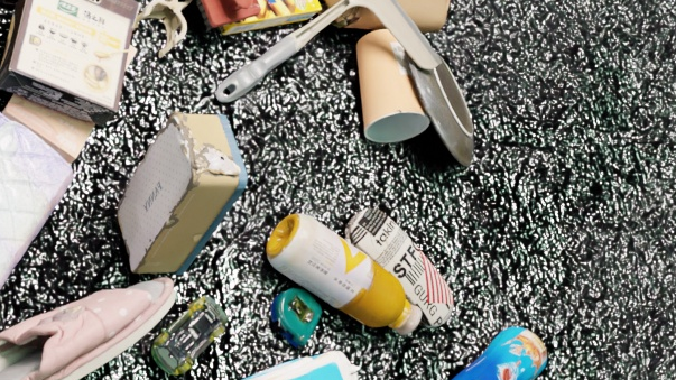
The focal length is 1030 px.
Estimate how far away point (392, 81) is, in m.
1.211
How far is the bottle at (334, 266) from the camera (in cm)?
112.2
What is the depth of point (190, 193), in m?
0.949
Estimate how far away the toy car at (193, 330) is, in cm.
101.4
